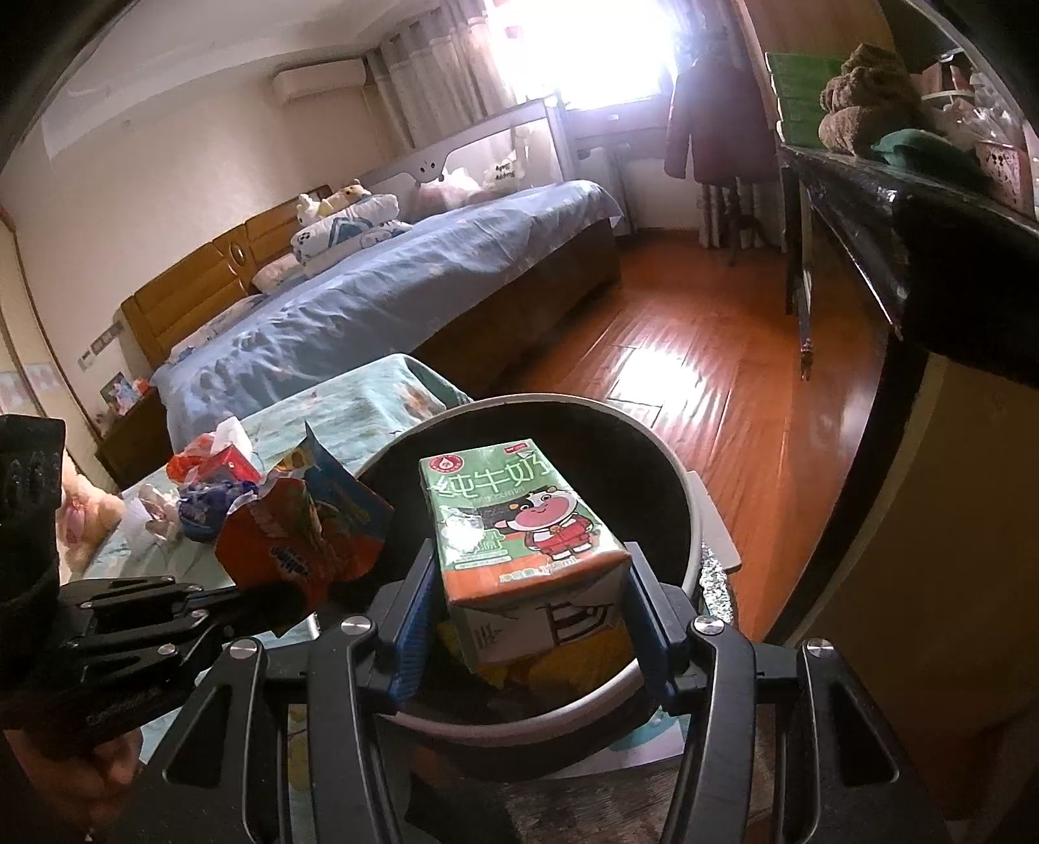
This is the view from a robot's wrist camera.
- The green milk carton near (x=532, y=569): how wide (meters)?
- roughly 0.046 m
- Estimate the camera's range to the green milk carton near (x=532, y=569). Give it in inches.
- The camera is 3.8 in from the green milk carton near (x=532, y=569).
